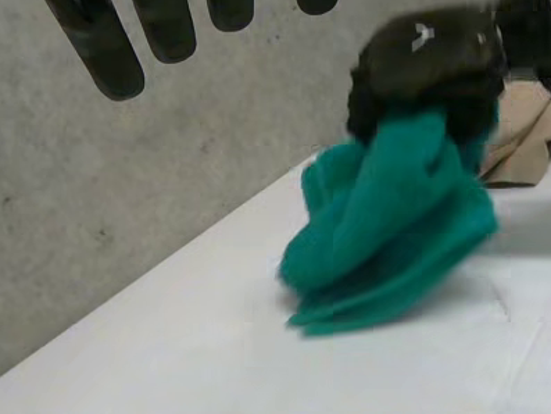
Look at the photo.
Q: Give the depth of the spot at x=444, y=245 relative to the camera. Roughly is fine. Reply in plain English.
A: The spot at x=444, y=245 lies at roughly 39 centimeters from the camera.
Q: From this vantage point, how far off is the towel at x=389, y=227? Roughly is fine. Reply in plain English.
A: The range from the camera to the towel at x=389, y=227 is 39 centimeters.
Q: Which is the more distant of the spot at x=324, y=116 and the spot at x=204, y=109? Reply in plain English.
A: Between the spot at x=324, y=116 and the spot at x=204, y=109, the more distant from the lens is the spot at x=324, y=116.
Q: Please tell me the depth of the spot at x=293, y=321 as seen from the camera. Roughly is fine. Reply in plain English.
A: The spot at x=293, y=321 appears at a camera distance of 47 centimeters.
